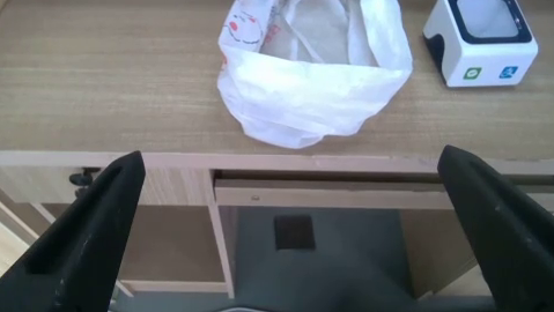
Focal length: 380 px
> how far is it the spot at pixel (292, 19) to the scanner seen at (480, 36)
approx. 9.3 inches
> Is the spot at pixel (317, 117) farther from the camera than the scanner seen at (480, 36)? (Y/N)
N
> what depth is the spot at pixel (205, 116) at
approx. 17.6 inches
